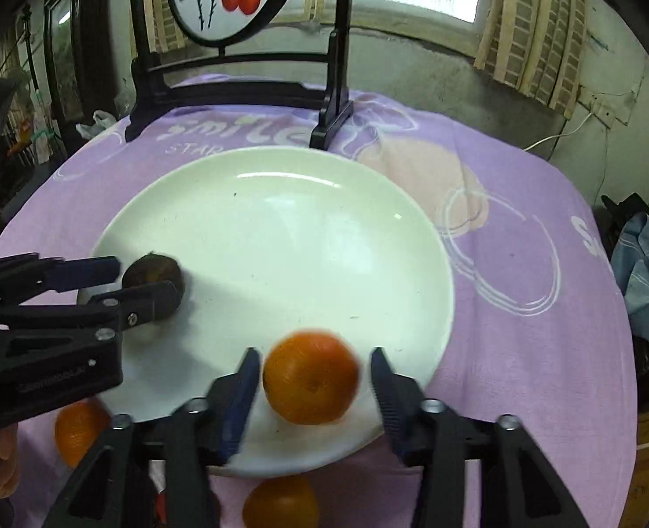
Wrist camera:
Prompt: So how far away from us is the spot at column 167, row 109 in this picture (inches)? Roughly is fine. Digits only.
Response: 15

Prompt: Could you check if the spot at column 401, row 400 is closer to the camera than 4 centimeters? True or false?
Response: false

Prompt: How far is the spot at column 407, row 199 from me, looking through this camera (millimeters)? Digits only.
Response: 201

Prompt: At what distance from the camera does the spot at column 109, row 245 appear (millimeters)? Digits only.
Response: 162

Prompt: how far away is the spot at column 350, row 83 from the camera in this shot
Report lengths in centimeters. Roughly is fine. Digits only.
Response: 80

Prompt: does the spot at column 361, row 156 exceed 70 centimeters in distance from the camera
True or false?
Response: false

